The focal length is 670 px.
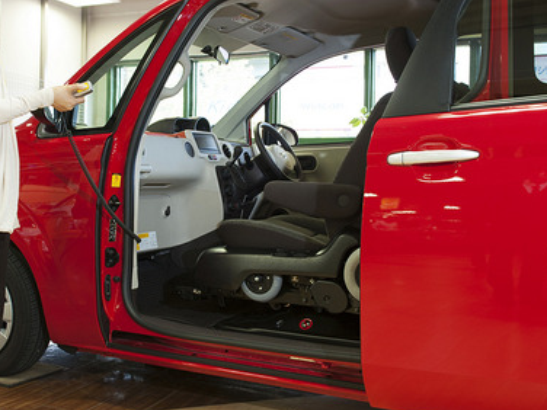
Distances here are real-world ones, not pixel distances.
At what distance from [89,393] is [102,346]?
300 millimetres

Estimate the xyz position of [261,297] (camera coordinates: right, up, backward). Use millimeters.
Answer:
(-50, -353, -2576)

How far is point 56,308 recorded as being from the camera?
2.39 meters

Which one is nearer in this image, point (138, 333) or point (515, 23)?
point (515, 23)

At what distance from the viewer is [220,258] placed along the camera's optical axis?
264cm

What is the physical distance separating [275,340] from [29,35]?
27.9ft

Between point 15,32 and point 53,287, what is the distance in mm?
7678

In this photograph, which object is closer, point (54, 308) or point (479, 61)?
point (479, 61)

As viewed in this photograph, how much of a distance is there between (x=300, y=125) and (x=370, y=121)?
6805 mm

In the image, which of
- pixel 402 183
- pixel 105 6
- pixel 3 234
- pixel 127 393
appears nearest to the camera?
pixel 402 183

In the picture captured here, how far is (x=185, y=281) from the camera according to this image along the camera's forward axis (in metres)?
2.88

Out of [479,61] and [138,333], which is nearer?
[479,61]

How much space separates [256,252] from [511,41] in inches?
51.2

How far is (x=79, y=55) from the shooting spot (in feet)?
34.2

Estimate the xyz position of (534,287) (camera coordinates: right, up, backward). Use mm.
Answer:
(570, -180, -1529)

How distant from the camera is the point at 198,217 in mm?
3118

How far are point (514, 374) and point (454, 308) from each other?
188 millimetres

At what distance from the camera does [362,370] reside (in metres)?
1.76

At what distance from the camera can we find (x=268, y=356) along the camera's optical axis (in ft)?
6.69

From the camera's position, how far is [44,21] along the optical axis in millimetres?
9568

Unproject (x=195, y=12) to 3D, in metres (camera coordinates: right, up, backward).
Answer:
(-0.27, 0.67, -2.31)

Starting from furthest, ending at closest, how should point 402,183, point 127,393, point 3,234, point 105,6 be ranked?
point 105,6
point 127,393
point 3,234
point 402,183

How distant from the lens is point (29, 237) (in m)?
2.41
